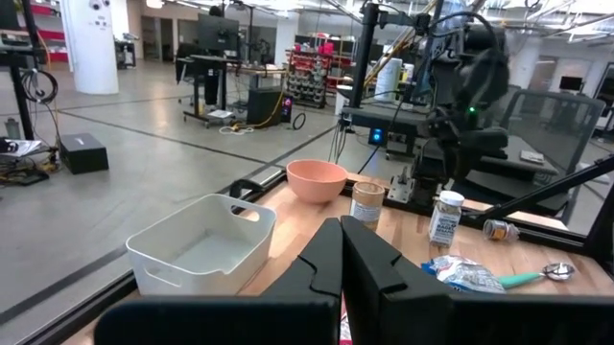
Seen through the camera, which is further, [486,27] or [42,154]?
[42,154]

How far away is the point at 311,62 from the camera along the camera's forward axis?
17.289 ft

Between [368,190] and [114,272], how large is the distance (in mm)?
1666

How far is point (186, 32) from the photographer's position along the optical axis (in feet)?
18.247

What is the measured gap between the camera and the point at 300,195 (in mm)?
731

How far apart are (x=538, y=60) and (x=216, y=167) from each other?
4616 mm

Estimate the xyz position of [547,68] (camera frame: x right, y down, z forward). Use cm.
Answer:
(333.6, -151.9, 431.3)

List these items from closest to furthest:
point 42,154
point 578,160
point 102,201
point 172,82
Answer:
point 578,160
point 102,201
point 42,154
point 172,82

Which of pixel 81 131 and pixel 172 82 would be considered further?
pixel 172 82

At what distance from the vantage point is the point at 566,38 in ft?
13.604

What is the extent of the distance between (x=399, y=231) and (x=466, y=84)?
1.061 feet

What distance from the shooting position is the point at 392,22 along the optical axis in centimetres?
117.6

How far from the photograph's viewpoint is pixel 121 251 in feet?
6.054

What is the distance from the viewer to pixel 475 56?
1.665 ft

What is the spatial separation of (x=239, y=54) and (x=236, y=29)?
0.353 metres

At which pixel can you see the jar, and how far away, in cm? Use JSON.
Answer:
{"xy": [444, 216], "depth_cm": 60.5}

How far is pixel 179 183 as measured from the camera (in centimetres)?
277.3

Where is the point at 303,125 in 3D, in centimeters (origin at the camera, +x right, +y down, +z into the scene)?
(-10.1, -81.5, 511.5)
